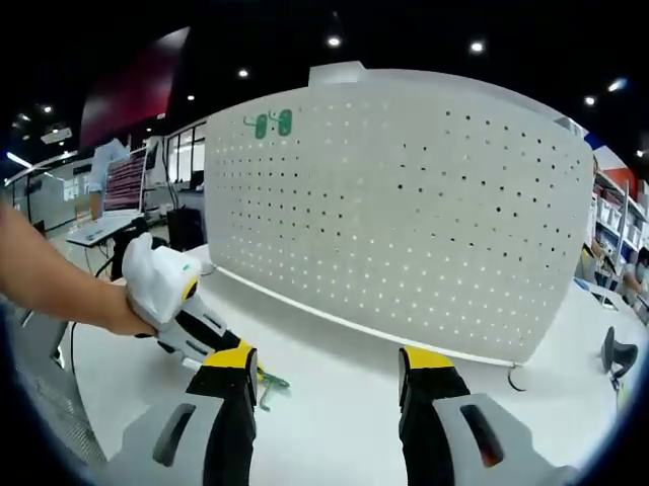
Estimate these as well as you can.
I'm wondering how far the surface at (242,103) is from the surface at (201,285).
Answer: Roughly 38.6 centimeters
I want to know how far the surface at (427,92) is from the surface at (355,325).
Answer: Roughly 35.9 centimeters
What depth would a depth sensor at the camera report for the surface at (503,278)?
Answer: Roughly 21.0 centimeters
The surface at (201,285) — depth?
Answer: Roughly 41.2 centimeters
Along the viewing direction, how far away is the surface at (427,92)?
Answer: Roughly 18.7 centimeters
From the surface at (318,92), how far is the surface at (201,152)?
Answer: Roughly 527.7 centimeters
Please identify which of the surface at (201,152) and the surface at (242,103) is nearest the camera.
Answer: The surface at (242,103)
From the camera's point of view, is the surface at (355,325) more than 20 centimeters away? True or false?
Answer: True
